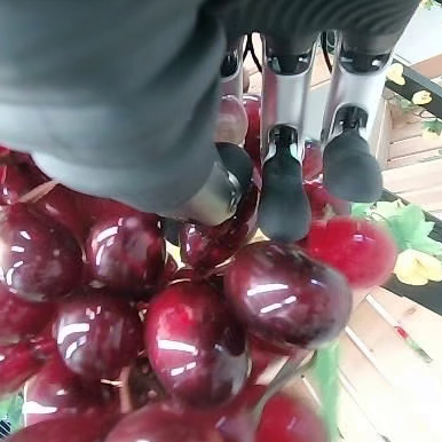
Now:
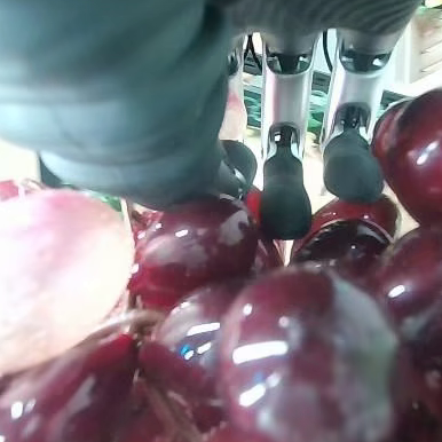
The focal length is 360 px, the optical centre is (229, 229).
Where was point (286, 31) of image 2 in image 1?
on the gripper
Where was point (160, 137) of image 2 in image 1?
on the gripper
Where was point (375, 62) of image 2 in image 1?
on the gripper
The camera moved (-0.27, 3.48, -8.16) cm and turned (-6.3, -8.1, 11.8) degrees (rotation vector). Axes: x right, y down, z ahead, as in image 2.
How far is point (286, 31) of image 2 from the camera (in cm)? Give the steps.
Match in image 1: it moves with the camera, so can't triangulate
Depth by eye ≈ 8.5 cm
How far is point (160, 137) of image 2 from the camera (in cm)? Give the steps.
Match in image 1: it moves with the camera, so can't triangulate
Depth by eye ≈ 6.6 cm
